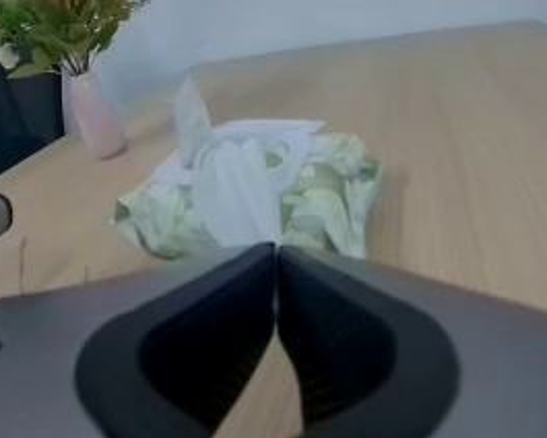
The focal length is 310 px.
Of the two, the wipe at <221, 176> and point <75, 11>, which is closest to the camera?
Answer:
The wipe at <221, 176>.
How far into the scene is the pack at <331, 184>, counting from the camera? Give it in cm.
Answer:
Roughly 18.0 centimeters.
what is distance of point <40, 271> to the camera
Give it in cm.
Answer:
Roughly 26.0 centimeters.
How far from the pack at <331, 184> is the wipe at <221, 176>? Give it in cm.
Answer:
Roughly 6.3 centimeters.
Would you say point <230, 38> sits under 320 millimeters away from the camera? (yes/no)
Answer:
No.
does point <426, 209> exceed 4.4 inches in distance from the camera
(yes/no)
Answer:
Yes.
